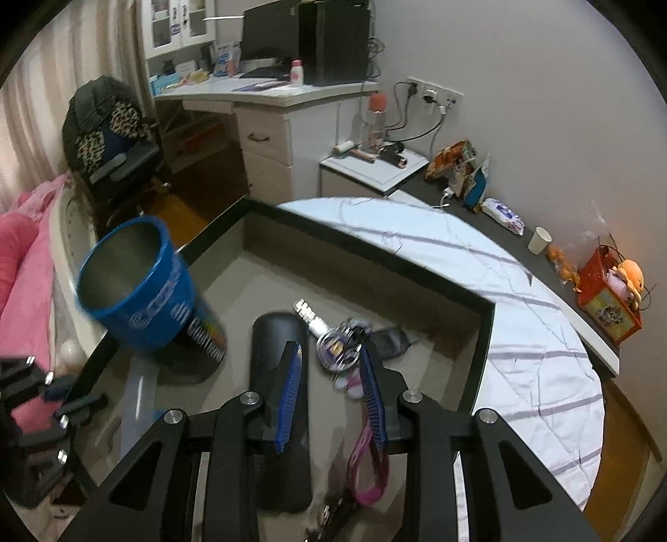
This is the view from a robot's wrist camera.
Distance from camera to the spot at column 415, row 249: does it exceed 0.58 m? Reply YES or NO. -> NO
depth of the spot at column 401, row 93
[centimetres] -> 82.0
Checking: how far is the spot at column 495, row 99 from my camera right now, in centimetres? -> 58.5
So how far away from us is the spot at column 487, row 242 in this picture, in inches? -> 10.9
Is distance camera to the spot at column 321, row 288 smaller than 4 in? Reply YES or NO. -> NO
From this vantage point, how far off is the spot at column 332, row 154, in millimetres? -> 925
